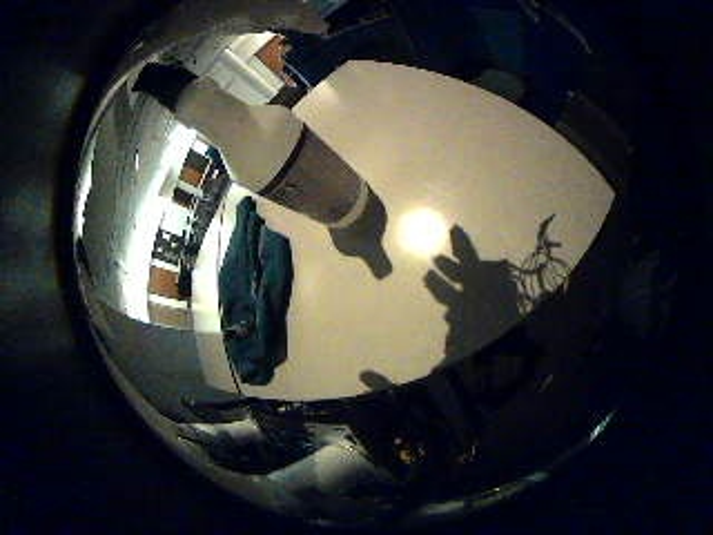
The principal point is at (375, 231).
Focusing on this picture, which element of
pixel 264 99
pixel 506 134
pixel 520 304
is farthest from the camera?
pixel 264 99

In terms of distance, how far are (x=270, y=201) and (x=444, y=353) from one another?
42.7cm

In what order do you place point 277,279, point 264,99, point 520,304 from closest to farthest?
1. point 520,304
2. point 277,279
3. point 264,99

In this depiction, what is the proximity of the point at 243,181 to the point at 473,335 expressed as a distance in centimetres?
23.6

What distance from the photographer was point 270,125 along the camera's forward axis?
95 mm

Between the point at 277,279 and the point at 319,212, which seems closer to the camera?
the point at 319,212

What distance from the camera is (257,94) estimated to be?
3.132 meters

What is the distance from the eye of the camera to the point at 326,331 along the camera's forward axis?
183 millimetres

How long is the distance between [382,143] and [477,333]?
0.264 m

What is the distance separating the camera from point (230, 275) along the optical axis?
0.280 metres

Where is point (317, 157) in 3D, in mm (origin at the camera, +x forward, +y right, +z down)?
(134, -53, -60)

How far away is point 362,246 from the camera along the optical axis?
19.8cm

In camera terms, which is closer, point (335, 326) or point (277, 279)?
point (335, 326)

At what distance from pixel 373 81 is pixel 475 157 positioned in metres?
0.341

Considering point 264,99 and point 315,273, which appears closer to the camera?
point 315,273

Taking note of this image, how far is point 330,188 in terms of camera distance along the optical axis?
156mm

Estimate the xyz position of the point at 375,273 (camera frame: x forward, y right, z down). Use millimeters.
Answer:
(180, -4, 52)

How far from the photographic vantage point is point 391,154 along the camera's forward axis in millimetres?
223

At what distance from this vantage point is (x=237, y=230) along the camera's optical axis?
345 millimetres

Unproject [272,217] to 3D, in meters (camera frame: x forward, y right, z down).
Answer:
(0.319, -0.226, -0.019)

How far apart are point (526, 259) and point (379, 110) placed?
1.043 feet

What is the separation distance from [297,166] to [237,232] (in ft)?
1.215

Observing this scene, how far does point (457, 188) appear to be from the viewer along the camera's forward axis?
0.545 feet
